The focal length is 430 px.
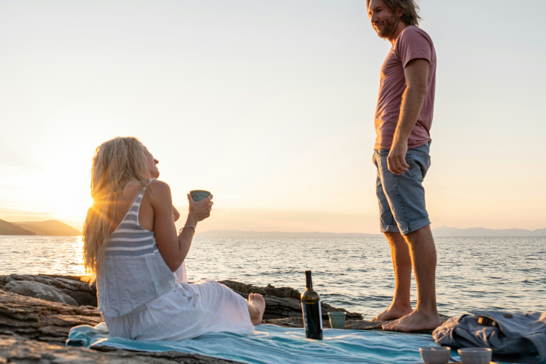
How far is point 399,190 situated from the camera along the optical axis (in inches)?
172

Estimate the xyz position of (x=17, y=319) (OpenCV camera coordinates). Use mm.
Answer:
(-1851, 1000, 2978)

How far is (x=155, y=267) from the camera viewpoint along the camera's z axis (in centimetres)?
317

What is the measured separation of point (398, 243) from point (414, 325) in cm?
99

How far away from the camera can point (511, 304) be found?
13098 mm

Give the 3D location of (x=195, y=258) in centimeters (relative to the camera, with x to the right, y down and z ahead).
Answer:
(-760, 748, 4140)

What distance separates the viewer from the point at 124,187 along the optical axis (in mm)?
3192

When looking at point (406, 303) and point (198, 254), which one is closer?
point (406, 303)

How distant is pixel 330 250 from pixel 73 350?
2304 inches

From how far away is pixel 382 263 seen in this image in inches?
1207

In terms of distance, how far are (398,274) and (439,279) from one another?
17.3 meters

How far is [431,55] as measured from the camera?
4564 mm

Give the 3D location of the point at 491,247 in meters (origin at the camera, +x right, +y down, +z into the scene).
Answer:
(34.52, 10.44, 70.07)

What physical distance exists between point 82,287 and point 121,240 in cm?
423

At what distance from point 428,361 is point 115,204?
2.41 meters

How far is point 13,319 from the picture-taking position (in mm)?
2952

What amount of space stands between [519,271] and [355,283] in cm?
1198

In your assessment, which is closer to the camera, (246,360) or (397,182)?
(246,360)

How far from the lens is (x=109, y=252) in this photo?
3.15 meters

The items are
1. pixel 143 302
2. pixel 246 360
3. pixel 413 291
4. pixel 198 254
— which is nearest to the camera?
pixel 246 360

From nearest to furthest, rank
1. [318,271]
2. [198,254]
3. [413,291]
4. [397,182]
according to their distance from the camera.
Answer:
[397,182]
[413,291]
[318,271]
[198,254]

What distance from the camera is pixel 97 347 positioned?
2521mm

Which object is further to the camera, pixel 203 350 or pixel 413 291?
pixel 413 291
